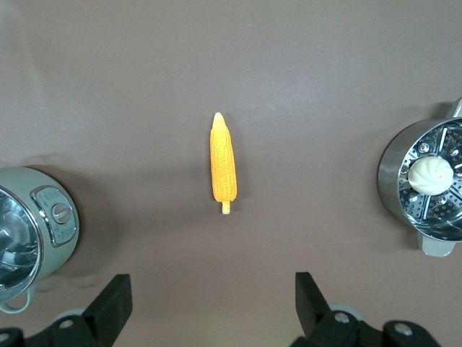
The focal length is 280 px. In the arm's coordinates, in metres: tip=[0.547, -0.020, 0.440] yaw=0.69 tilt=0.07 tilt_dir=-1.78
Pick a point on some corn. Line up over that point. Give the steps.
Corn: at (221, 155)
Where the gripper would land: (237, 169)
Offset right in the picture ≈ -0.027 m
Offset up in the picture ≈ 0.034 m
Picture right, in the arm's axes = (cos(yaw), sin(yaw)) = (cos(0.69), sin(0.69)) = (0.771, 0.637)
Picture up, in the arm's axes = (-sin(yaw), cos(yaw)) = (-0.637, 0.771)
Move = offset right × picture right + offset up × picture up = -0.027 × (0.771, 0.637) + 0.034 × (-0.637, 0.771) = (-0.042, 0.009) m
New position = tip + move = (0.547, -0.020) + (-0.042, 0.009) = (0.505, -0.011) m
Distance to move = √((-0.042)² + 0.009²) = 0.043 m
Lined up already (within 0.02 m)? 0.043 ≥ 0.02, so no
